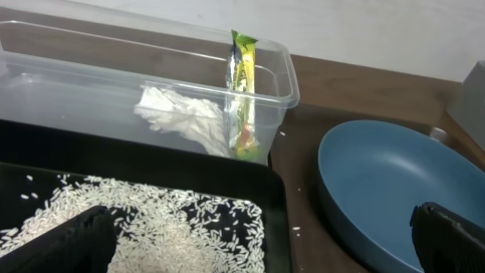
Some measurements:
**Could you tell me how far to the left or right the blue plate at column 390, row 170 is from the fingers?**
0.150 m right to line up with the blue plate at column 390, row 170.

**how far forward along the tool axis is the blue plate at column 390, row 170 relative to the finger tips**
0.240 m in the pointing direction.

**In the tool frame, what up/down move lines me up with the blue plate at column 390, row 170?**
The up/down move of the end effector in its own frame that lines it up with the blue plate at column 390, row 170 is 0.163 m down.

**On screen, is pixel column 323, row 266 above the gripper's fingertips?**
No.

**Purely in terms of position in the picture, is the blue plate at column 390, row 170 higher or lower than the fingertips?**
In the picture, the blue plate at column 390, row 170 appears higher than the fingertips.

